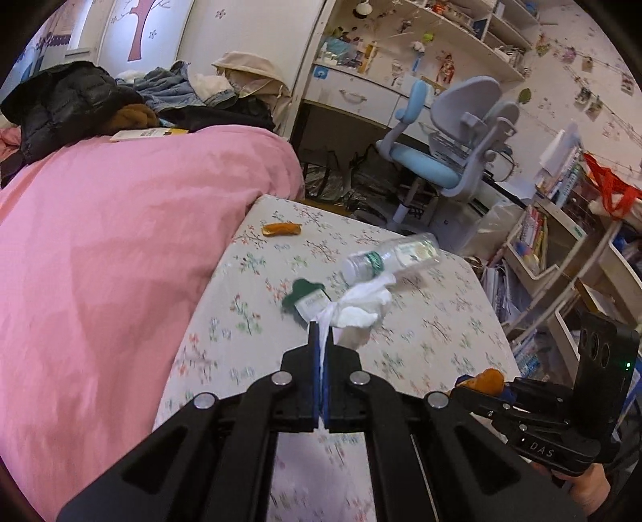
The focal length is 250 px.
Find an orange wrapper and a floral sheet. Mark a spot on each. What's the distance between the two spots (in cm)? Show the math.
Orange wrapper: pixel (281, 229), depth ≈ 37.1 cm
Floral sheet: pixel (425, 333), depth ≈ 31.5 cm
Offset in the image plane ≈ 25.6 cm
Depth offset = 37.1 − 31.5 = 5.6 cm
Distance = √(offset in the image plane² + depth offset²) = √(25.6² + 5.6²) = 26.2 cm
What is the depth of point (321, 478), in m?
0.15
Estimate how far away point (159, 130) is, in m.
0.52
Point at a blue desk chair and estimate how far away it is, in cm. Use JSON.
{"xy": [454, 133], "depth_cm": 68.1}
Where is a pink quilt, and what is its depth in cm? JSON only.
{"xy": [120, 241], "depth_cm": 20.2}
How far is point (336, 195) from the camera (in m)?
1.45
